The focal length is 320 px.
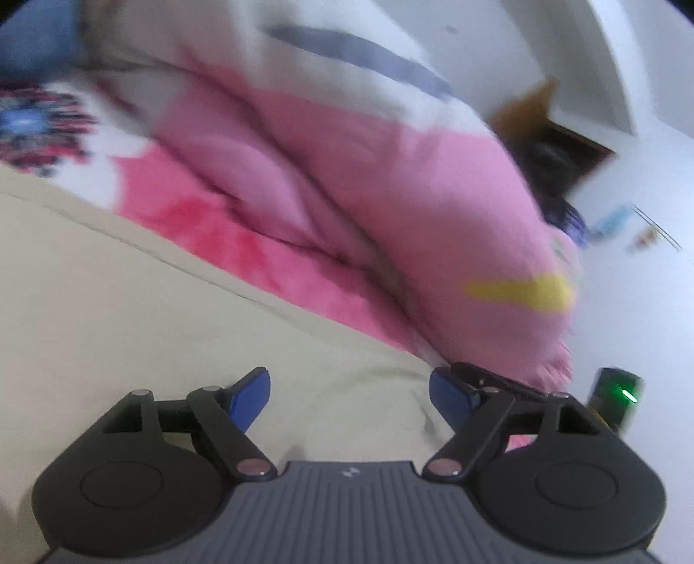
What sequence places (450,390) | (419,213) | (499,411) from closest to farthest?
(499,411), (450,390), (419,213)

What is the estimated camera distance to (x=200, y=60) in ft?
0.645

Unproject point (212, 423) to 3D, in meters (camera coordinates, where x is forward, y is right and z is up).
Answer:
(0.077, -0.037, -0.034)

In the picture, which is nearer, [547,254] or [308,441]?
[308,441]

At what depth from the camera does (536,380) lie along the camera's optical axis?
56.8 centimetres

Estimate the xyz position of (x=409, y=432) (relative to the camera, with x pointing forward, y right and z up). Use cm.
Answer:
(24.4, 4.8, -10.9)

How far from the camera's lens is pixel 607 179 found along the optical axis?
149.4cm

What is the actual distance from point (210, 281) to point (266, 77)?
17.0cm

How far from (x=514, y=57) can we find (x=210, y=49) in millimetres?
2582

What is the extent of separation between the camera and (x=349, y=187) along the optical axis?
0.286m

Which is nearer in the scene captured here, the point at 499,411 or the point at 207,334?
the point at 499,411

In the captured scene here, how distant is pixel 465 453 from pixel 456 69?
2.494 m

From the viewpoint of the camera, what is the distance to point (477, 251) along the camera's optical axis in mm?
316

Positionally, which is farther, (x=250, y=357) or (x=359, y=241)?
(x=359, y=241)

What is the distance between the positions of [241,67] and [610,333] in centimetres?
169.4

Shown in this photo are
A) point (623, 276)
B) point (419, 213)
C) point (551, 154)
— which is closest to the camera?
point (419, 213)

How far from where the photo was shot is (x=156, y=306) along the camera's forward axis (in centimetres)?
13.3

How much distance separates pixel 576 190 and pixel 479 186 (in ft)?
6.555

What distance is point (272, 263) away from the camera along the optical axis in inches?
10.50

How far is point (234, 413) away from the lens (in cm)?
9.7

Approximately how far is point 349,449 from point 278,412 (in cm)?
5.3

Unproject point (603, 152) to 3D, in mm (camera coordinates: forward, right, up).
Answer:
(1570, 1771, 1019)

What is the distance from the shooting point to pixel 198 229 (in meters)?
0.215
